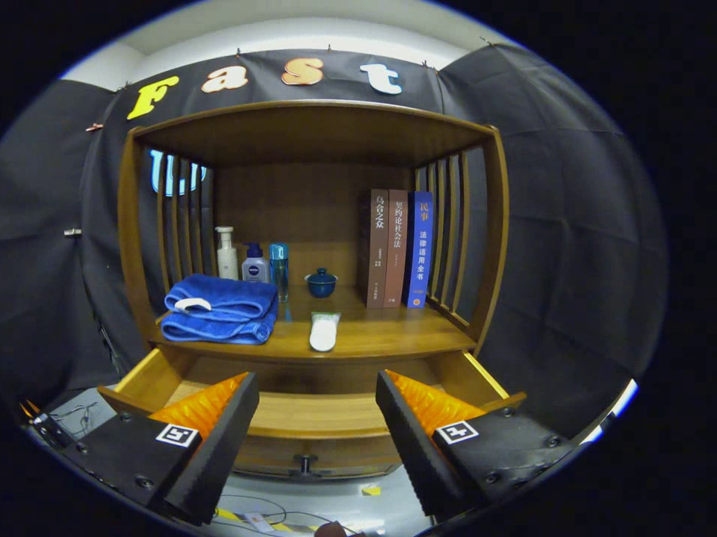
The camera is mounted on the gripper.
**Need depth of the spot at (387, 335) from the camera.**
Somewhere near 38.0 cm.

**Which is more close to camera, the dark blue lidded cup at (321, 283) or the folded blue towel at (222, 309)?**
The nearer one is the folded blue towel.

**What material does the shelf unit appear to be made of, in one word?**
Wood

**Give the depth of the white pump bottle at (226, 254) relative to the camera.**
Its depth is about 46.2 cm.

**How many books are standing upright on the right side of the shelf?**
Three

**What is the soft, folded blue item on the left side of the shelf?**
A towel

**Which is the more distant of the spot at (392, 153) and the spot at (269, 140)?**
The spot at (392, 153) is more distant.

